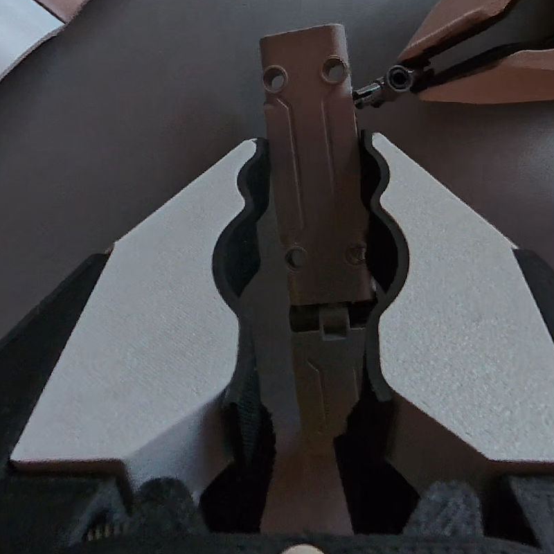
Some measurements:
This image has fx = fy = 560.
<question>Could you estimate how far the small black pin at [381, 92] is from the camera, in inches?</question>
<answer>It's about 5.7 inches away.</answer>
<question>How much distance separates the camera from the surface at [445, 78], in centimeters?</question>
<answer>About 13.7 centimeters from the camera.</answer>
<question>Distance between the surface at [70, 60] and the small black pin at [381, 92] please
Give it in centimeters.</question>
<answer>8.3 centimeters</answer>
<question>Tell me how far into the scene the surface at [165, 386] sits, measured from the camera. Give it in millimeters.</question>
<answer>Its depth is about 77 millimeters.</answer>
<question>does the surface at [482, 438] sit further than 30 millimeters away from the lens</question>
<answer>Yes</answer>
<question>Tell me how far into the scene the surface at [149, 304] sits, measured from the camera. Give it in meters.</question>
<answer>Roughly 0.088 meters.</answer>
